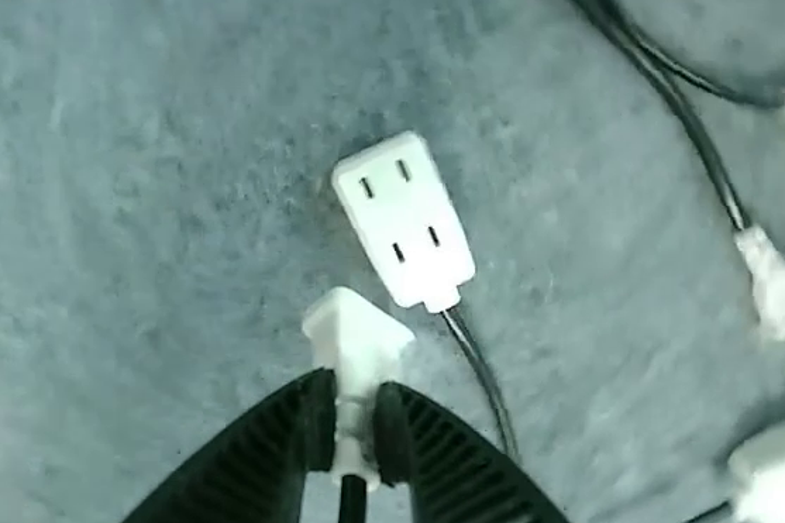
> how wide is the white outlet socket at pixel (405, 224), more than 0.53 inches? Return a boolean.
True
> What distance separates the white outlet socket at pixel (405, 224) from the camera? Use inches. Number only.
7.5
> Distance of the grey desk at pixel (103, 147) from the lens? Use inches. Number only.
7.7
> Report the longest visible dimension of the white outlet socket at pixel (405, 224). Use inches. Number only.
2.3
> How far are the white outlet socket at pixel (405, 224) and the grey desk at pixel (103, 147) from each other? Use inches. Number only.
3.8
